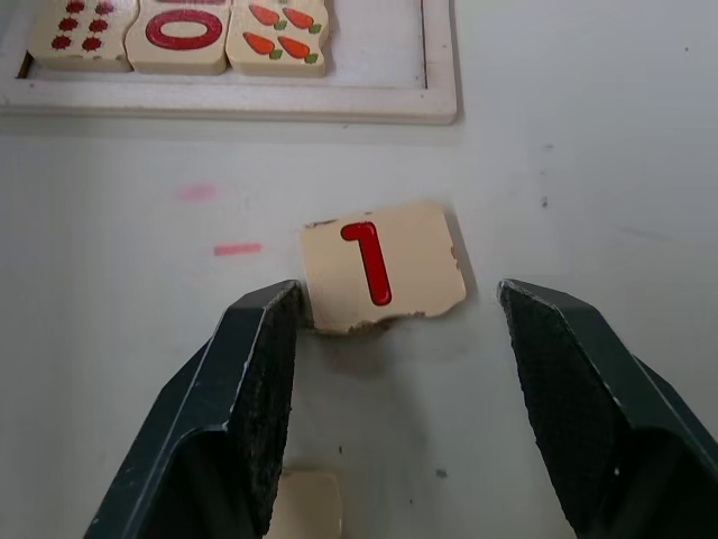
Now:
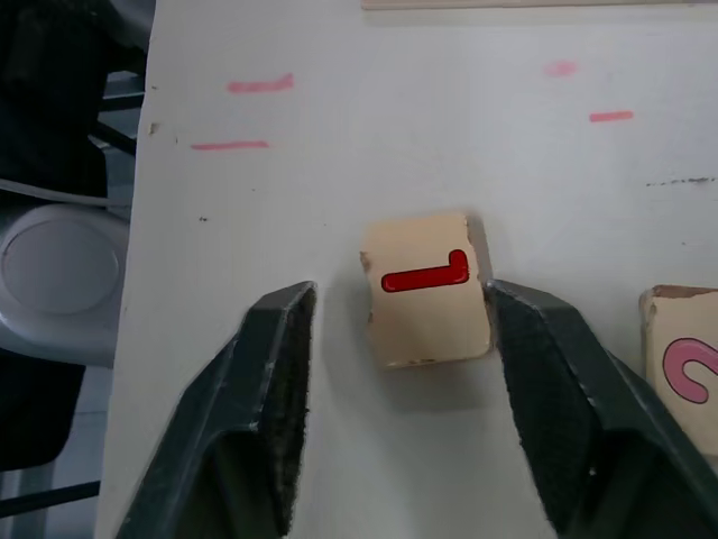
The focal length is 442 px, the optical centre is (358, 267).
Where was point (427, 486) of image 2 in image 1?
out of view
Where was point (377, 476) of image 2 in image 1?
out of view
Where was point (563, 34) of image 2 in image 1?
[207, 159]
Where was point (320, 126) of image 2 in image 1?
out of view
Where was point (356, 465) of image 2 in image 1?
out of view
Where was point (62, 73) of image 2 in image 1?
out of view
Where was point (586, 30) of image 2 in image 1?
[231, 156]
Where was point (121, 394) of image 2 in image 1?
out of view
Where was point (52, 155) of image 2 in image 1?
out of view
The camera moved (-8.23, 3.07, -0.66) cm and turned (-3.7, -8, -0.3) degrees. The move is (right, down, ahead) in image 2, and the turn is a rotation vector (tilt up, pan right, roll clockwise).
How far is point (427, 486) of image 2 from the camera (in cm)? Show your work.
In image 1: out of view, so can't triangulate
Estimated depth ≈ 9.3 cm
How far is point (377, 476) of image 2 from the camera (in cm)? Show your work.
In image 1: out of view, so can't triangulate
Estimated depth ≈ 9.6 cm
